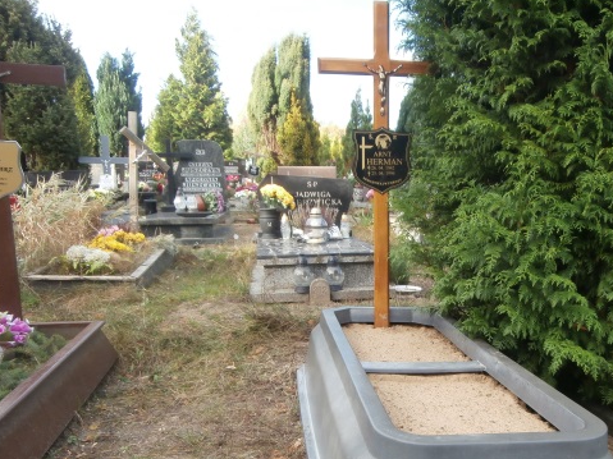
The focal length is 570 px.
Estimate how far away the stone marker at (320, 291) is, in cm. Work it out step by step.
Edge pixels: (320, 277), (320, 305)
Actual span across the line of sight ~ 25.9 cm
Apparent span = 305 - 277 = 28 px
Distance = focal length * actual span / apparent span = 570 * 25.9 / 28 = 527.2 cm
